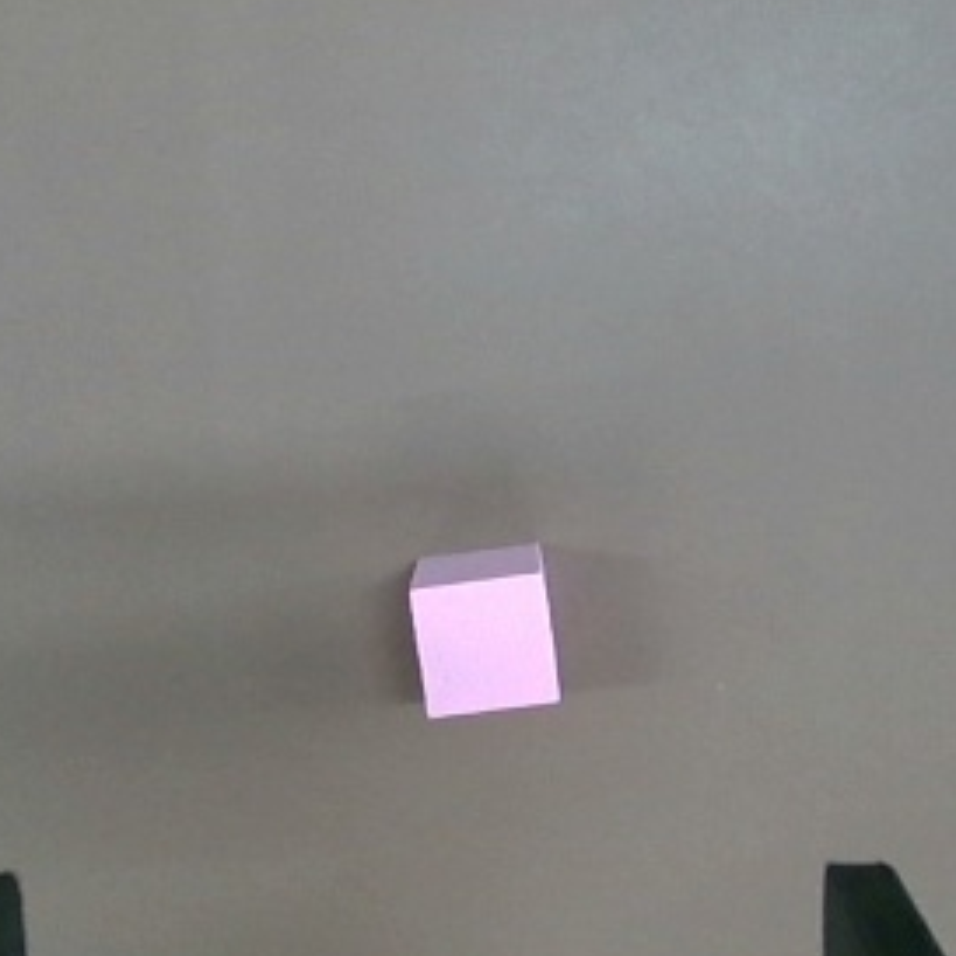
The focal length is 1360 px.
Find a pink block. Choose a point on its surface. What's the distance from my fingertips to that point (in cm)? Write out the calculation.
Where the fingertips would meet: pixel (427, 890), depth ≈ 16.4 cm
Pink block: pixel (481, 600), depth ≈ 60.4 cm
Ahead = object depth - fingertip depth = 60.4 - 16.4 = 44.0 cm
Right of the fingertips ≈ -0.5 cm
Down from the fingertips ≈ 3.1 cm
Straight-line distance = √(ahead² + right² + down²) = √(44.0² + (-0.5)² + 3.1²) = 44.1 cm
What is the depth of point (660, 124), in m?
0.636
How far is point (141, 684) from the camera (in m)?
0.670
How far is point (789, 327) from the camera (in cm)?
64.5
